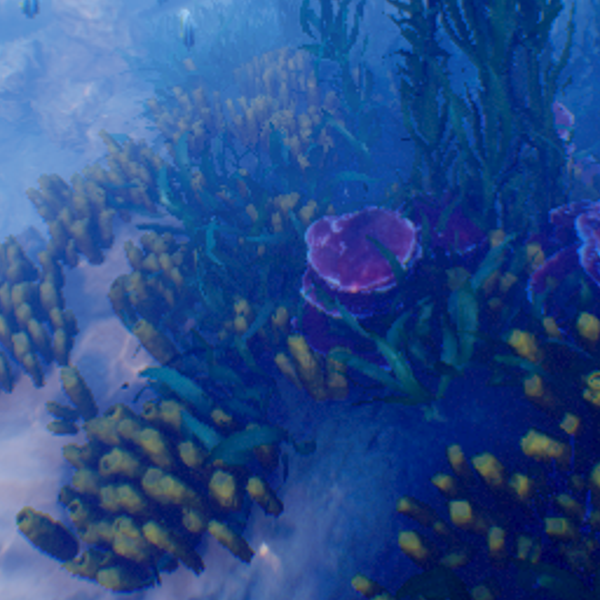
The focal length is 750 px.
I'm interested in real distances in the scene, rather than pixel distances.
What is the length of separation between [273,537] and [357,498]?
2.20 feet

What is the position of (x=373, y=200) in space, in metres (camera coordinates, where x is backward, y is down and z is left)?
(-8.37, -1.17, -0.81)

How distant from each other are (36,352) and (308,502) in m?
3.32

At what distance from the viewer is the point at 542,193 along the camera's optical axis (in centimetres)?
637

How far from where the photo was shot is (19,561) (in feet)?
20.8

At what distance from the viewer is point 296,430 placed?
238 inches

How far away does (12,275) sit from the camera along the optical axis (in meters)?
7.92

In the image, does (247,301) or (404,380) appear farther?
(247,301)

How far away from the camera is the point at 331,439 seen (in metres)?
5.87

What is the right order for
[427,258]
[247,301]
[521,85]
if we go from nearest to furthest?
[427,258]
[247,301]
[521,85]

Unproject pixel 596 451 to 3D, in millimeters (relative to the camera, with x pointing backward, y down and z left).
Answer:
(-4949, 837, -1782)

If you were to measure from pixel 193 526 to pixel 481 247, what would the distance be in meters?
3.12

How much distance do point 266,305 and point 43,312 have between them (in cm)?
255

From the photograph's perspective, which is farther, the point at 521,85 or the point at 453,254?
the point at 521,85

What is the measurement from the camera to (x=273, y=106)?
9.42m

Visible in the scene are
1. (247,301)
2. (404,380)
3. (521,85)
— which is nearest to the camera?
(404,380)

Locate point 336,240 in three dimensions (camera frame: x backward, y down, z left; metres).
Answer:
(-6.24, -0.54, -0.29)

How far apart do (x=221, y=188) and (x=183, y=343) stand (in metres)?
2.26

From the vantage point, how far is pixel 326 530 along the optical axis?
5.59m

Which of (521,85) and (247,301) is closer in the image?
(247,301)

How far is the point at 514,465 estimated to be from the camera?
5218 mm

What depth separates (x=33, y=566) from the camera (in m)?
6.30

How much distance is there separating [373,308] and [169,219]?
3.98m
